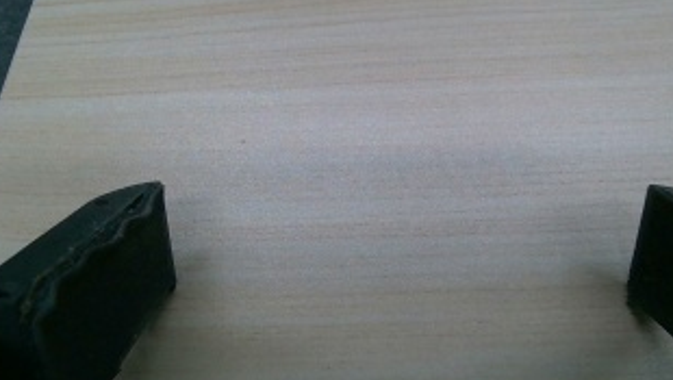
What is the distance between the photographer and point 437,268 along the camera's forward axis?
3.77 inches

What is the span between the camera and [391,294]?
0.09 m

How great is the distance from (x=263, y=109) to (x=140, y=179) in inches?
1.26

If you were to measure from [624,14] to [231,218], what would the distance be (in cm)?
11.6

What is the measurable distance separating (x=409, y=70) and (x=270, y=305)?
0.215 feet

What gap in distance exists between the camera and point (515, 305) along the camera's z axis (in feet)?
0.30

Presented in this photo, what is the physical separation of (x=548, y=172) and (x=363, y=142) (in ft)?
0.14

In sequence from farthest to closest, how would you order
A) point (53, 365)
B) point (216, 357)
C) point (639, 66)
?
point (639, 66) → point (216, 357) → point (53, 365)

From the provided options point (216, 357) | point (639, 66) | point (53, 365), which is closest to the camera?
point (53, 365)

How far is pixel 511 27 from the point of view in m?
0.12

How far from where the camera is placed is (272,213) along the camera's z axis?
0.10 m

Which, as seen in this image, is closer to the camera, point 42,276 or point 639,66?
point 42,276

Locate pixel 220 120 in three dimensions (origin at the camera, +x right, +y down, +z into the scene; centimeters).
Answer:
(-2.8, -1.7, 11.3)

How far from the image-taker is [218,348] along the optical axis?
0.09 m

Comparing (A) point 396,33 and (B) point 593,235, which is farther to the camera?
(A) point 396,33

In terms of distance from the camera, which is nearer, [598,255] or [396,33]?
[598,255]

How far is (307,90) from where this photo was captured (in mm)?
116

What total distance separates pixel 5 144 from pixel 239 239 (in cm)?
6.2

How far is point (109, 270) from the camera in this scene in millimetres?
67

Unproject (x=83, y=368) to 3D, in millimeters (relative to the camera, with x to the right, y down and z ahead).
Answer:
(-32, 23, 62)

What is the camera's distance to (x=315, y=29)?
0.407 feet

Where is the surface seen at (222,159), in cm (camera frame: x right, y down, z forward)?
(-2.6, -0.7, 10.9)
